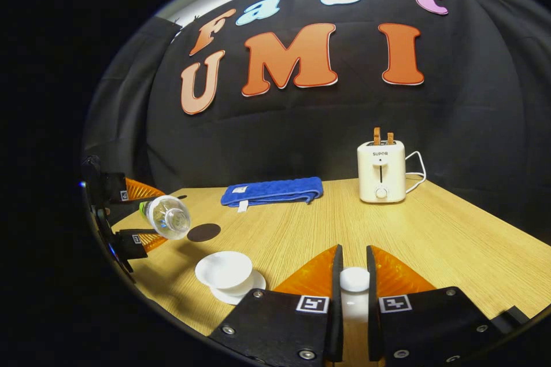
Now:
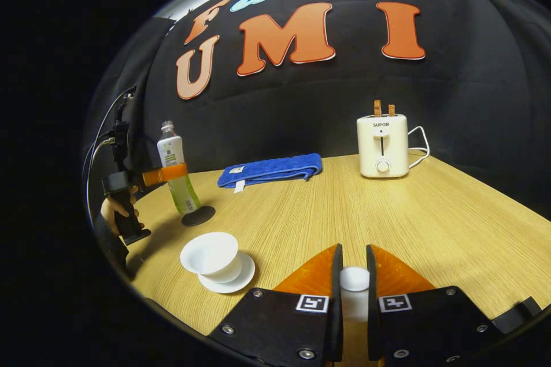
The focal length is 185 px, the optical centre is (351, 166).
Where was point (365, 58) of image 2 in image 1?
[366, 83]
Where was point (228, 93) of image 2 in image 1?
[233, 113]
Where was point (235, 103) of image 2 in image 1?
[239, 123]
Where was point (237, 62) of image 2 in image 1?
[242, 82]
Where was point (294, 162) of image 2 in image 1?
[296, 185]
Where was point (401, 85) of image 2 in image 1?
[400, 111]
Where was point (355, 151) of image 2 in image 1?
[355, 176]
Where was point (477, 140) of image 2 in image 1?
[472, 162]
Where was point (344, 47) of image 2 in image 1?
[346, 72]
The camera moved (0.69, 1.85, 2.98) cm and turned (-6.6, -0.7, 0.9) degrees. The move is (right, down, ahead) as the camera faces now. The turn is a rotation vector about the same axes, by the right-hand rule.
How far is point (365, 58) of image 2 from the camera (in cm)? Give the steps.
Same point in image 1: (366, 83)
Lens distortion: too large to triangulate
Depth by eye ≈ 54.3 cm
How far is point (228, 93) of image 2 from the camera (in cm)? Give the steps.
Same point in image 1: (233, 113)
Lens distortion: too large to triangulate
Depth by eye ≈ 55.7 cm
